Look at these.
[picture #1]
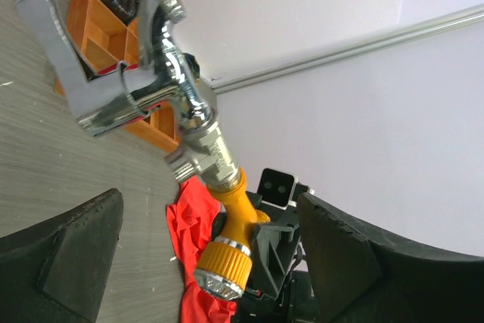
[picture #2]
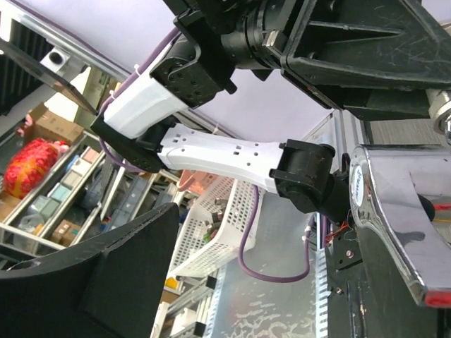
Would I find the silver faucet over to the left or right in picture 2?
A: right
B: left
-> A
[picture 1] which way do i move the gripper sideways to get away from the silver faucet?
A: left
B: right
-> B
